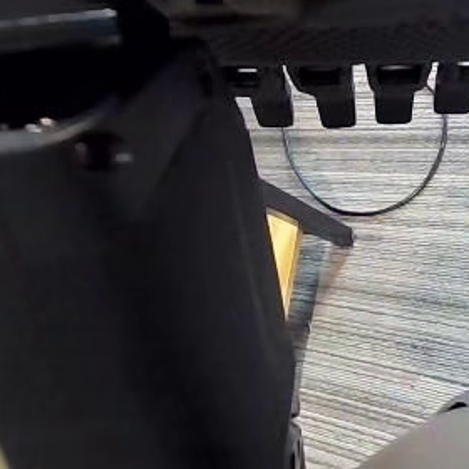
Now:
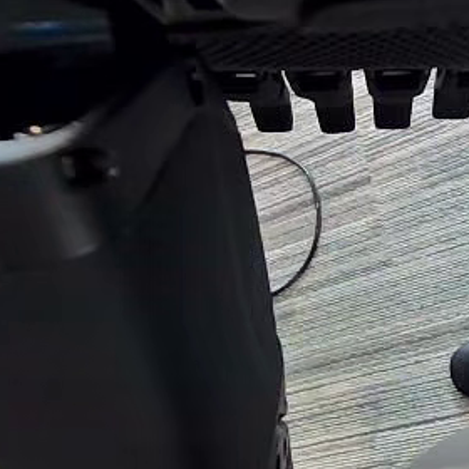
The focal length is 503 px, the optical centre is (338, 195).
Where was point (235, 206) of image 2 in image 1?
on the gripper
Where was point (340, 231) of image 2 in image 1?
[456, 180]
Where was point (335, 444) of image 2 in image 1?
[376, 369]
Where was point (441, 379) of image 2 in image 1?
out of view
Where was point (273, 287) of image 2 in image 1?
[369, 207]
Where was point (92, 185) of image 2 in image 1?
on the gripper
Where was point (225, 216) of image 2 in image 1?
on the gripper
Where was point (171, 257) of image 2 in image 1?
on the gripper
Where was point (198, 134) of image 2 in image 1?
on the gripper
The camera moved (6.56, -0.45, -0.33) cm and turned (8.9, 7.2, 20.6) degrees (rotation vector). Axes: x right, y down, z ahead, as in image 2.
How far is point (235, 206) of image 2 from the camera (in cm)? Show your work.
In image 1: it moves with the camera, so can't triangulate
Estimated depth ≈ 6.2 cm
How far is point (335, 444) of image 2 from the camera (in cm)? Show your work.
In image 1: (376, 369)
Lens distortion: small
With the camera's turn undone = (376, 369) rotated by (-8.9, -7.2, -20.6) degrees = (391, 443)
Shift in x = 391 - 335 = 56 px
Pixels from centre = 391 - 338 = 53 px
Depth = (focal length × move right - pixels from centre × move ahead) / shift = (503 × 6.56 - 53 × (-0.33)) / 56 = (3299.68 - (-17.49)) / 56 = 3317.17 / 56 = 59.2 cm
